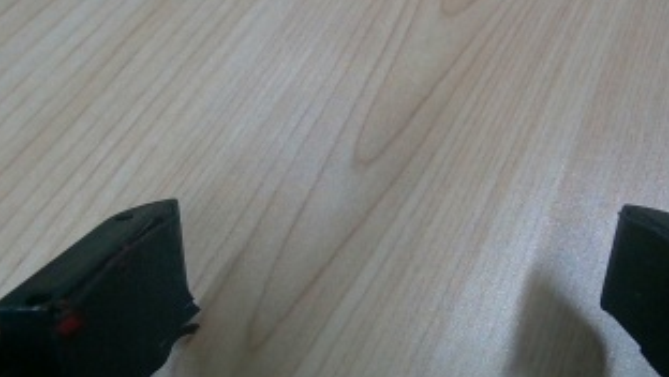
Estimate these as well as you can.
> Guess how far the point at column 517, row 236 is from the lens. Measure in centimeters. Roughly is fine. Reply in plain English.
In this image, the depth of the point at column 517, row 236 is roughly 11 cm.
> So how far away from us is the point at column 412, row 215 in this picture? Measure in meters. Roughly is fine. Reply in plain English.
The point at column 412, row 215 lies at roughly 0.11 m from the camera.
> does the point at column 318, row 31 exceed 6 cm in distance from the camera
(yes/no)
Yes
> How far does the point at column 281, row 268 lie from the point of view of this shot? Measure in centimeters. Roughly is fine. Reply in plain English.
Looking through the camera, the point at column 281, row 268 is about 11 cm away.
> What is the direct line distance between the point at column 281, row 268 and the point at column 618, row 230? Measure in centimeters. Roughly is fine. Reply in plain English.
Straight-line distance, the point at column 281, row 268 to the point at column 618, row 230: 7 cm.
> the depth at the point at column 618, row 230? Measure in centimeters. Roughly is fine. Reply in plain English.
The depth of the point at column 618, row 230 is 8 cm.
